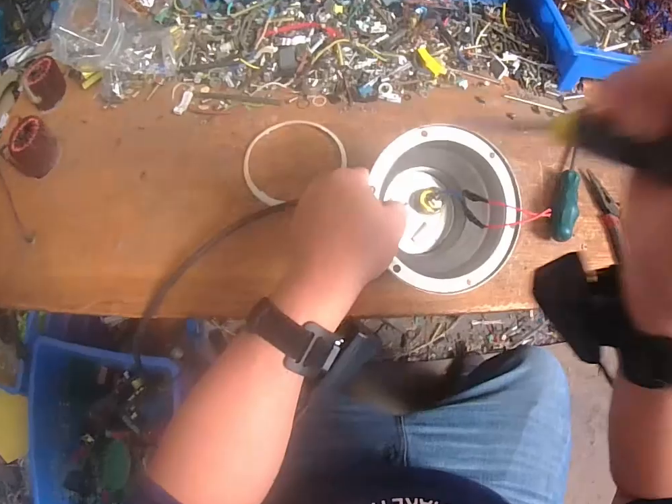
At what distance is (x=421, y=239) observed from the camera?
15.84 inches

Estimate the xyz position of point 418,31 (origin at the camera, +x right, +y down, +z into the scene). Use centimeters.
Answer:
(9.5, -29.2, 48.5)

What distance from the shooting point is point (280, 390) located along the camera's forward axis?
0.270 metres

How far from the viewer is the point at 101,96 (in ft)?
1.481

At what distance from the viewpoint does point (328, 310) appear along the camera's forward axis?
27.2 centimetres

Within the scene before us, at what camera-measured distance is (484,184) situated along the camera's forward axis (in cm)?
35.7

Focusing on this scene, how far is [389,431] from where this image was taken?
49.5cm

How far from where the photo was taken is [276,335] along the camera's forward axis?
0.262 meters

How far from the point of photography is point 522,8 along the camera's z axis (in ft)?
1.643

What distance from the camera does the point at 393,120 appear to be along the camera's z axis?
461mm
